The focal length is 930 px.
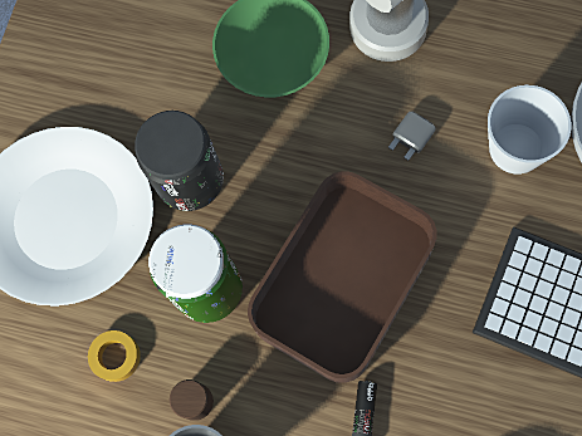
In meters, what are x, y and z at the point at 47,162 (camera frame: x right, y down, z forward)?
(-0.288, -0.065, 1.105)

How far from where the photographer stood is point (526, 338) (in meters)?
1.007

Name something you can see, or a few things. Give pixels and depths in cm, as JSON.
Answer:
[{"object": "plate", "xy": [60, 216], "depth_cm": 109.1}]

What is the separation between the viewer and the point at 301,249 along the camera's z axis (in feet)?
3.488

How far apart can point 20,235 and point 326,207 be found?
1.167 ft

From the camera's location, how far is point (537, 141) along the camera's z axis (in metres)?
1.079

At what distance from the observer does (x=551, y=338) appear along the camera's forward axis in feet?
3.297

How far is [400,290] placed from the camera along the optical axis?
1.043 meters

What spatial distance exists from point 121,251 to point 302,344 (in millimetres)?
232

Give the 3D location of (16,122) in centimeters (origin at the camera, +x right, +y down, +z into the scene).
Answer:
(-33.0, -11.5, 113.0)

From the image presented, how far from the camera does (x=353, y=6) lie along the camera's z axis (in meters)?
1.106

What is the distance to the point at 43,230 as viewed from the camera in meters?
1.087

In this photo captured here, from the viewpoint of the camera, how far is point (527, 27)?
1.122 m
